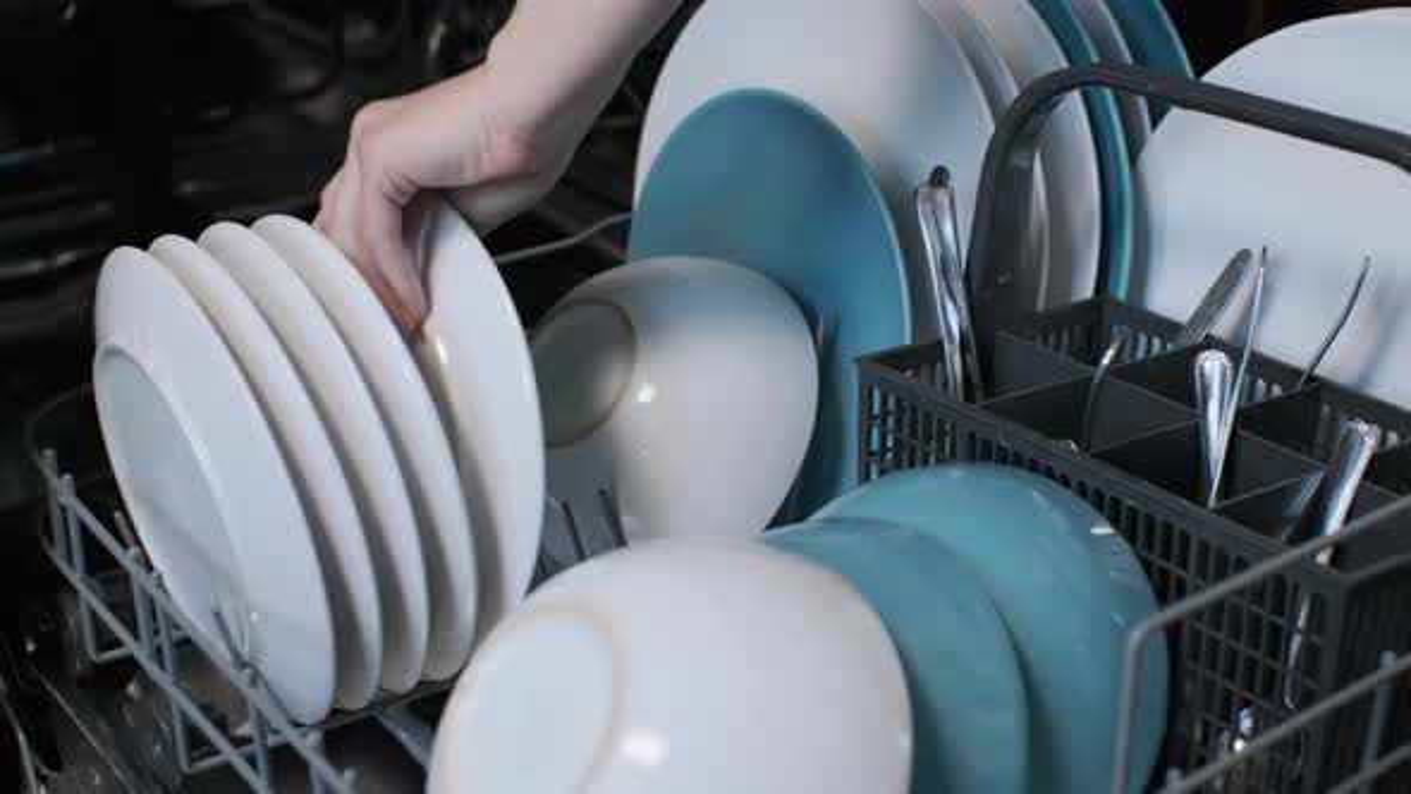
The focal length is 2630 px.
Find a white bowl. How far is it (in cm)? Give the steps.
Pixel: (675, 400)
Endpoints: (546, 534), (780, 288)
Apparent size = sqrt((780 - 546)^2 + (534 - 288)^2) = 340 px
Real size: about 14.8 cm
Distance from the camera = focal length * real size / apparent size = 2630 * 14.8 / 340 = 114.5 cm
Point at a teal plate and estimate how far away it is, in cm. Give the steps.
Pixel: (788, 237)
Endpoints: (716, 99), (854, 481)
Apparent size = sqrt((854 - 716)^2 + (481 - 99)^2) = 406 px
Real size: about 18.5 cm
Distance from the camera = focal length * real size / apparent size = 2630 * 18.5 / 406 = 119.8 cm
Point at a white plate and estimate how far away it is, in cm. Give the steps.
Pixel: (209, 484)
Endpoints: (108, 259), (314, 718)
Apparent size = sqrt((314 - 108)^2 + (718 - 259)^2) = 503 px
Real size: about 19.9 cm
Distance from the camera = focal length * real size / apparent size = 2630 * 19.9 / 503 = 104.0 cm
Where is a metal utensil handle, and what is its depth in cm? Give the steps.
Pixel: (1328, 524)
Endpoints: (1285, 704), (1359, 419)
Apparent size = sqrt((1359 - 1285)^2 + (704 - 419)^2) = 294 px
Real size: about 11.0 cm
Distance from the camera = focal length * real size / apparent size = 2630 * 11.0 / 294 = 98.4 cm
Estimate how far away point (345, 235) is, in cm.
108.0
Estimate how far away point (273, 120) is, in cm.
138.3
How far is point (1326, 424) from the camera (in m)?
1.064
